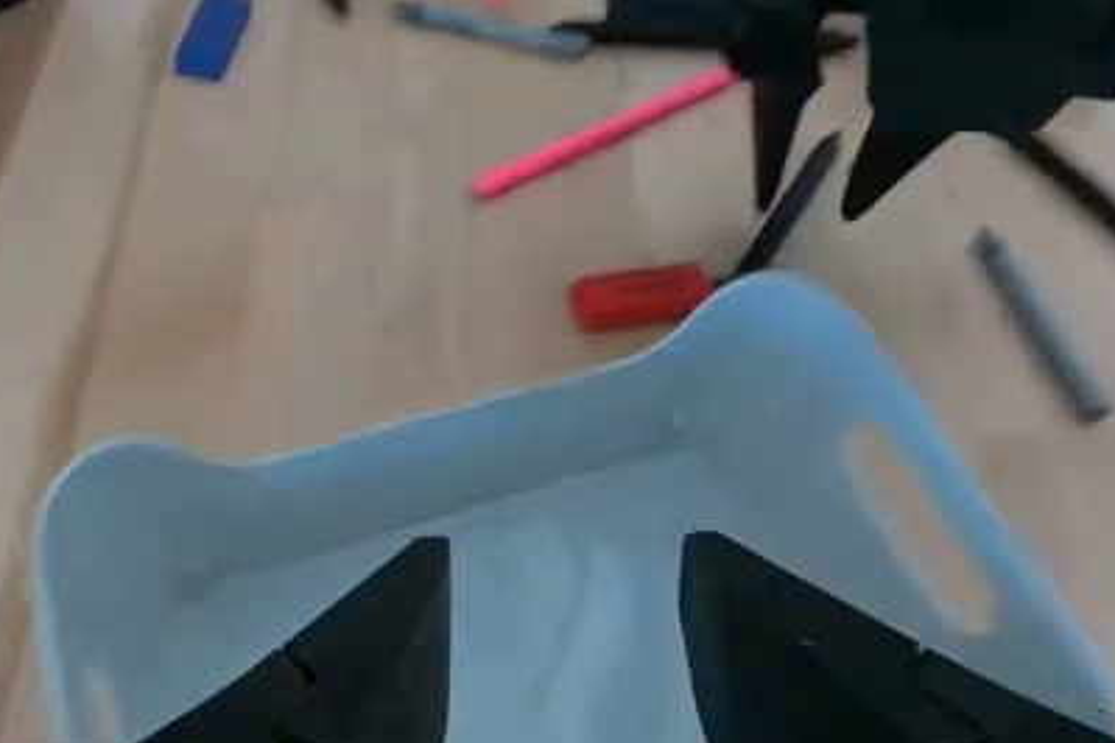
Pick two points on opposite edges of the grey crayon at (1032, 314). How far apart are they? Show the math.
Physical span ≈ 8.4 cm
Edge pixels: (979, 235), (1100, 416)
Span in pixels = sqrt((1100 - 979)^2 + (416 - 235)^2) = 218 px
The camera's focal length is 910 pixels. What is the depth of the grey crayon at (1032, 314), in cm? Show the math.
Depth = focal length * physical span / span in pixels = 910 * 8.4 / 218 = 35.1 cm
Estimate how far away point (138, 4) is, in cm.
38.2
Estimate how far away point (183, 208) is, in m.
0.325
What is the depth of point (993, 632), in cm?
20.3
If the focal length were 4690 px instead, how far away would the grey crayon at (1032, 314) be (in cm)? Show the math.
Depth = focal length * physical span / span in pixels = 4690 * 8.4 / 218 = 180.7 cm
